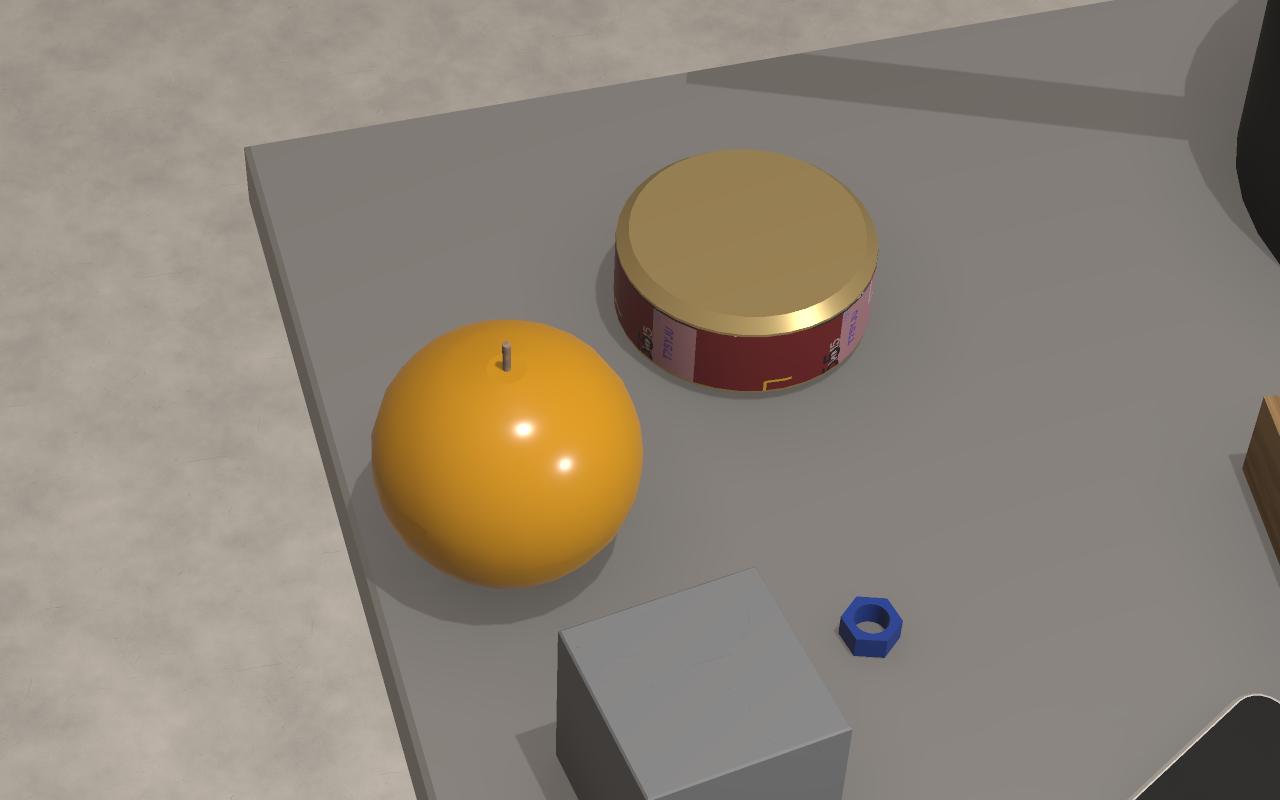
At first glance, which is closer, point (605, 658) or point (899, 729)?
point (605, 658)

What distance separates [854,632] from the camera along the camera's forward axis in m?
0.812

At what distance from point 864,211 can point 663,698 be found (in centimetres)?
22.7

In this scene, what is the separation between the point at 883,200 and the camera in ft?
3.110

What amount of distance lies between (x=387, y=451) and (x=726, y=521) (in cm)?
11.6

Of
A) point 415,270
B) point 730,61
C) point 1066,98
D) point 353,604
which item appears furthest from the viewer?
point 730,61

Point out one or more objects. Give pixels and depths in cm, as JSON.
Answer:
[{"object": "can", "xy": [744, 270], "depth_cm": 87.4}]

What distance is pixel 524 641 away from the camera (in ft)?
2.678

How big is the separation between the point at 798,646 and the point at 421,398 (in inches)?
5.23

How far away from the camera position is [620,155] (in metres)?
0.959

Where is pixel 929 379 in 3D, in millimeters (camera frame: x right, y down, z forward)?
(94, -7, 892)

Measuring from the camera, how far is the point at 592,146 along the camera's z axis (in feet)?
3.154

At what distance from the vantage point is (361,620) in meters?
1.984

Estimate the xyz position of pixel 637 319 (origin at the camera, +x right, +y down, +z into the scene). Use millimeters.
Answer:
(-1, -26, 882)

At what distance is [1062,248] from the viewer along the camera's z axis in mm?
935

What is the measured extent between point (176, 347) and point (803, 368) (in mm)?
1346

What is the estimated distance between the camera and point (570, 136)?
37.96 inches

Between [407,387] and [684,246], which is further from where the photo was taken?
[684,246]
